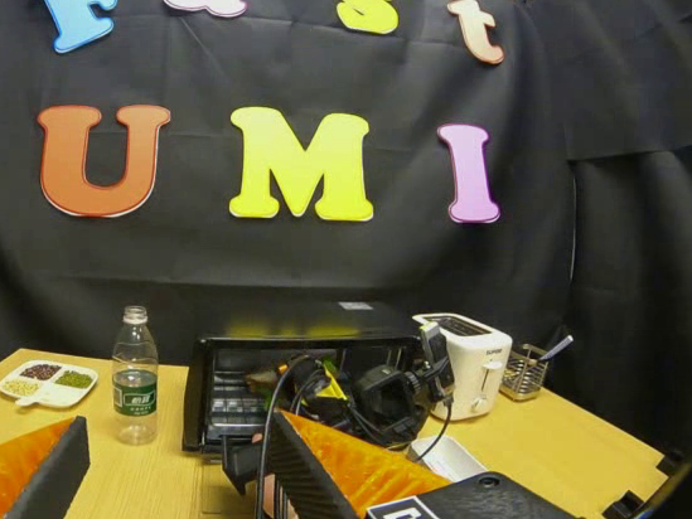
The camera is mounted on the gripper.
Query: What's the distance from my viewpoint to the point at (125,242)?
Result: 74.4cm
Query: Say the depth of the point at (366,176).
Result: 93.4cm
Query: How far is the point at (135,47) away from the point at (125,242)?
Result: 52.6cm
Query: Distance to the point at (135,47) exceeds distance to the point at (282,344) by how much?
Result: 26.8cm
Query: What's the distance to the point at (160,384) from the camera position?
Result: 60.0cm
